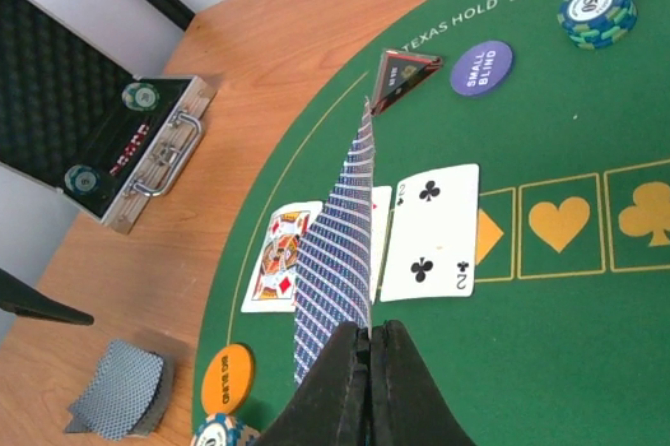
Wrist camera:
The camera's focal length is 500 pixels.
From the camera's view, is the claim 'the purple chip located at (485, 64) is not left of the thin card located at (270, 293)' mistaken?

no

For a person standing opposite the camera and facing it, which side of the purple chip located at (485, 64) is the thin card located at (270, 293) on from their point of view, left or right?

right

